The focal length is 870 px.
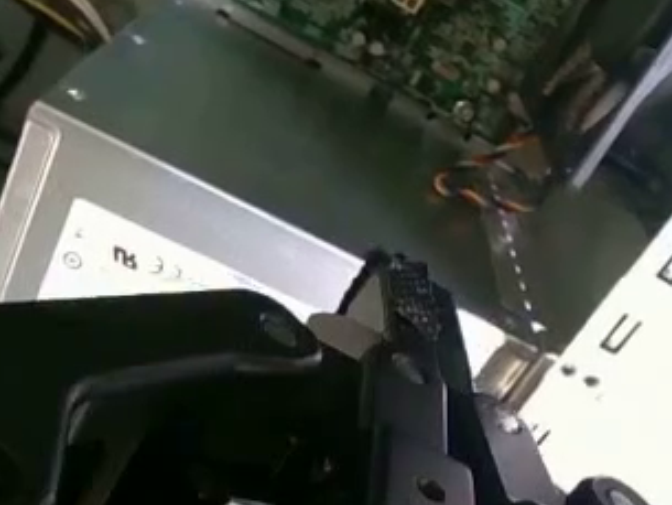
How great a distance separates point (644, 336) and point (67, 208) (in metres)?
0.144

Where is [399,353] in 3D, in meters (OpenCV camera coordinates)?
(0.009, 0.015, 0.127)

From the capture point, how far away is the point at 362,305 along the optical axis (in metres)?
0.148

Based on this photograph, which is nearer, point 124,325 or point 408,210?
point 124,325

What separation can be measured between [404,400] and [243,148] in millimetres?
143

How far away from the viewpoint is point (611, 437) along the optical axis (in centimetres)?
42.8

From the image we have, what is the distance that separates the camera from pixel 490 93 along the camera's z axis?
34.5 cm

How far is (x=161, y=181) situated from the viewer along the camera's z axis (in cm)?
21.4

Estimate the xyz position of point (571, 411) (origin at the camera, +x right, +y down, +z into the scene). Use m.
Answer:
(0.061, 0.041, 0.219)

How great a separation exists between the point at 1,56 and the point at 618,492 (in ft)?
1.049

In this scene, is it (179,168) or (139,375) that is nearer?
(139,375)

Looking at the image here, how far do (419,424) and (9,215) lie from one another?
0.148 m

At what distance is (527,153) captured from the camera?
31.6cm

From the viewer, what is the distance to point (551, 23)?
33.4 centimetres

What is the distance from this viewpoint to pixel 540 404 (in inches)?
8.60

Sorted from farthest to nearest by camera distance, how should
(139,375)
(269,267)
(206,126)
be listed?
(206,126)
(269,267)
(139,375)

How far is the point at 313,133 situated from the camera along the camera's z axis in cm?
28.3

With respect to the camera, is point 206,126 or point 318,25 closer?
point 206,126

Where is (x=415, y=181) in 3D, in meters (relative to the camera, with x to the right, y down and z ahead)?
(0.026, -0.023, 0.292)

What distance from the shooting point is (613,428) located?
42.6 centimetres

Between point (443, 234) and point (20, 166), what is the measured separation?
0.119 m

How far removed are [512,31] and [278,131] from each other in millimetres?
117

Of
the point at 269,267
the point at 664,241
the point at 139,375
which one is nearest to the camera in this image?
the point at 139,375
